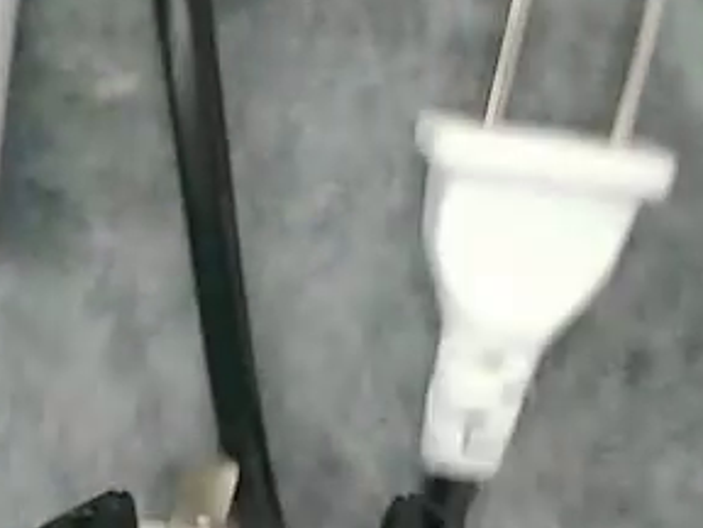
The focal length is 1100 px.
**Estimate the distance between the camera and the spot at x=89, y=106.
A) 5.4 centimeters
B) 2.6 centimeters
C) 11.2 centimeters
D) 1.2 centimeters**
C

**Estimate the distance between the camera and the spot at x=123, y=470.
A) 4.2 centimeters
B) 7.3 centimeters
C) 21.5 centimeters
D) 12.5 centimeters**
D

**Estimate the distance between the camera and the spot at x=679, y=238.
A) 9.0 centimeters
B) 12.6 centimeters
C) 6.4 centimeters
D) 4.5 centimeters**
B

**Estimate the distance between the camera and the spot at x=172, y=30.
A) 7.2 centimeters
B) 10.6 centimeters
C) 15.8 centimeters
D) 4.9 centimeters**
B

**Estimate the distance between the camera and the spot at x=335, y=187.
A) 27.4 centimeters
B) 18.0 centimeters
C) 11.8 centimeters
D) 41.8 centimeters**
C

